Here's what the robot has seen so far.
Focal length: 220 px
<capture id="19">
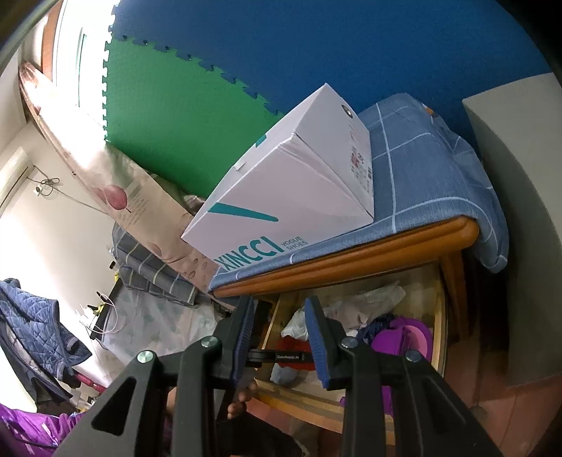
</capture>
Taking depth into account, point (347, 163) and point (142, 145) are 0.897 m apart.
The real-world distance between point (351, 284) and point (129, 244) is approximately 1.175 m.
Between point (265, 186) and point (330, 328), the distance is 0.145 m.
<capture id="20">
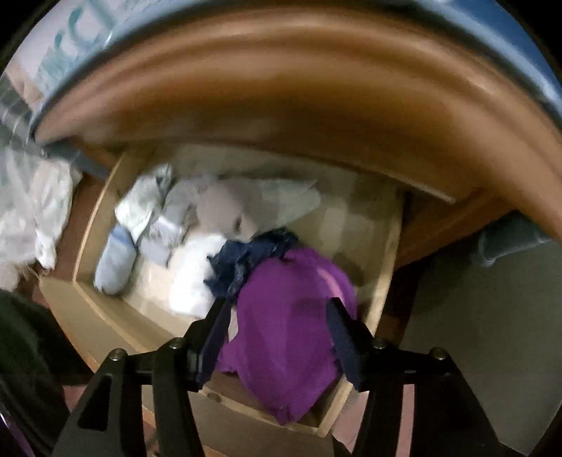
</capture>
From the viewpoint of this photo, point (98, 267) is 0.221 m away.
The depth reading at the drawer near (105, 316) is 0.176 m.
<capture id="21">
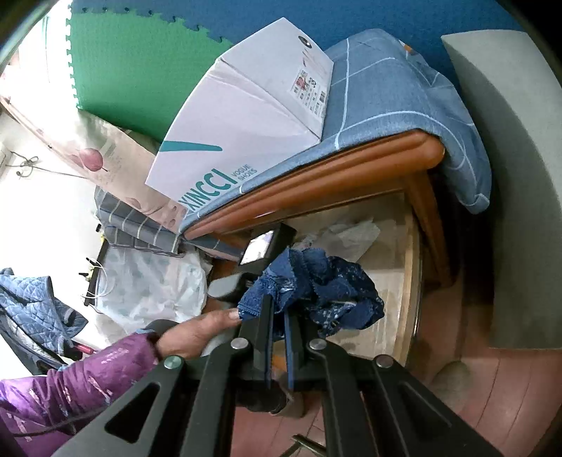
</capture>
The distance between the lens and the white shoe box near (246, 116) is 0.160 m.
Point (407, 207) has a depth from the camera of 0.247 m.
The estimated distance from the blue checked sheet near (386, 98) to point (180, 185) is 0.291 m.
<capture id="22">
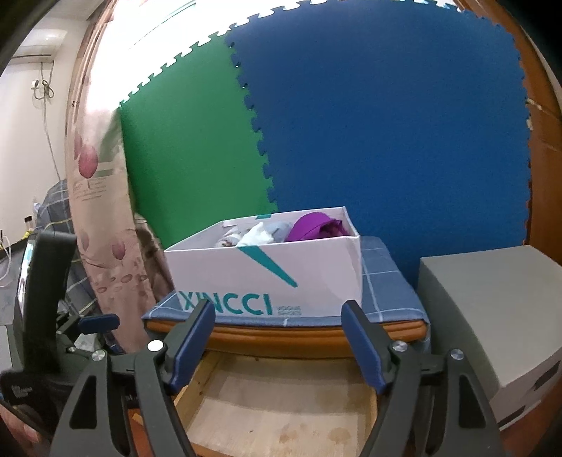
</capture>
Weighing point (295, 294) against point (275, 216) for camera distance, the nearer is point (295, 294).
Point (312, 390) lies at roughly 0.375 m from the camera.
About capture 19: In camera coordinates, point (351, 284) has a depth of 0.452 m.
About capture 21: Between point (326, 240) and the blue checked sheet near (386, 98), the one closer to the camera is the blue checked sheet near (386, 98).
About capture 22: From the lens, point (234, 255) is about 0.278 m away.
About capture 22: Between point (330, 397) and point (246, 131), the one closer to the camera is point (330, 397).
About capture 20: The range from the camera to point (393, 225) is 0.165 m.
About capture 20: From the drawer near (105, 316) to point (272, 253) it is 0.204 m.
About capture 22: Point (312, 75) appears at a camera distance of 0.457 m.
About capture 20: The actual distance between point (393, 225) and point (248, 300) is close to 0.134 m.
